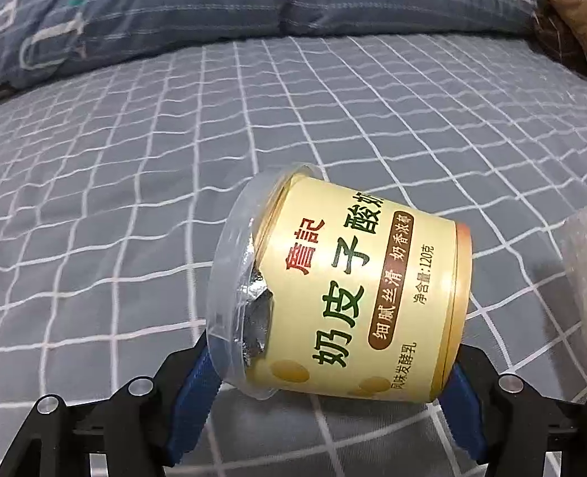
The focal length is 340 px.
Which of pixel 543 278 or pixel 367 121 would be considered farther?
pixel 367 121

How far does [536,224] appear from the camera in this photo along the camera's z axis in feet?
0.688

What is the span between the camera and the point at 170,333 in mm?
169

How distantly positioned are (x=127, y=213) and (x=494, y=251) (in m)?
0.256

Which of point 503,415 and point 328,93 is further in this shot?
point 328,93

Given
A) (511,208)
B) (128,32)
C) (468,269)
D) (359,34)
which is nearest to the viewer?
(468,269)

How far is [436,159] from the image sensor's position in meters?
0.268

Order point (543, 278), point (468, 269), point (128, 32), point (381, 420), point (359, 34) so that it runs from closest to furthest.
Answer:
1. point (468, 269)
2. point (381, 420)
3. point (543, 278)
4. point (128, 32)
5. point (359, 34)

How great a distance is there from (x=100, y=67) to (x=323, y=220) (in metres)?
0.595

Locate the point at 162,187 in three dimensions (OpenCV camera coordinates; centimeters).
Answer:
(-10.3, -4.0, 25.3)

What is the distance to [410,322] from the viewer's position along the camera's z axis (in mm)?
83

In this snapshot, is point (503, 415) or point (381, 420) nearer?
point (503, 415)

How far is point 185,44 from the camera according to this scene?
48.8 centimetres

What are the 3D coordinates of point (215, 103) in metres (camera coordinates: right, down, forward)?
(-0.088, -0.148, 0.353)

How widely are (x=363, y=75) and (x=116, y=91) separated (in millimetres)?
339

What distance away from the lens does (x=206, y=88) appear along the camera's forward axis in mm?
382

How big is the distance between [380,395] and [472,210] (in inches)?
7.01

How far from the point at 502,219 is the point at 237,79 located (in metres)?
0.344

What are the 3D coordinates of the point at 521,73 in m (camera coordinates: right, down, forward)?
(0.392, -0.292, 0.454)

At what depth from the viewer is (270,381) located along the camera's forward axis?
0.312 feet

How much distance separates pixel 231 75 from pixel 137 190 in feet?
0.779

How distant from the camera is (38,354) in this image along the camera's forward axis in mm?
154

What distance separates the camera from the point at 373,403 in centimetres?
14.0
